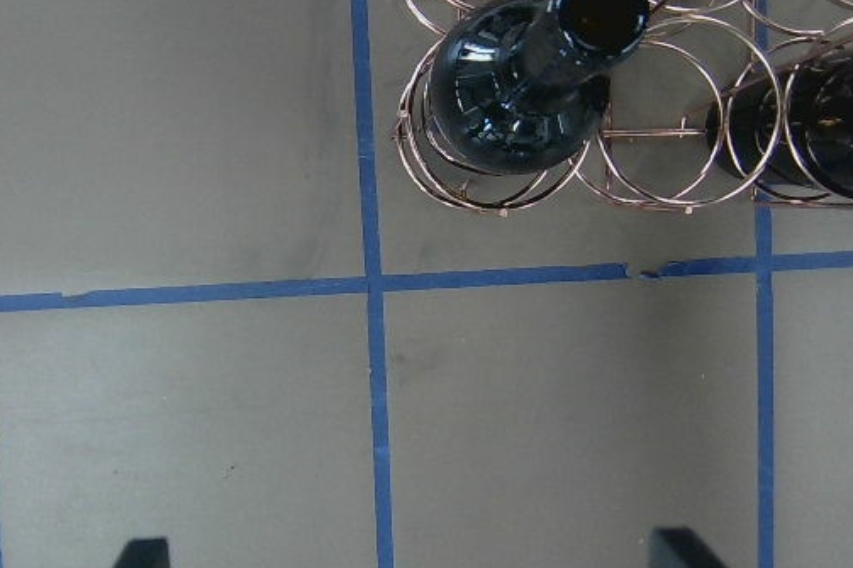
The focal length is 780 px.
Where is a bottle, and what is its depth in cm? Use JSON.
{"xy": [518, 82], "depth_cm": 27.6}
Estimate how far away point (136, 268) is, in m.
0.475
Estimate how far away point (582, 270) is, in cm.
47.6
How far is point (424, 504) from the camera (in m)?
0.486
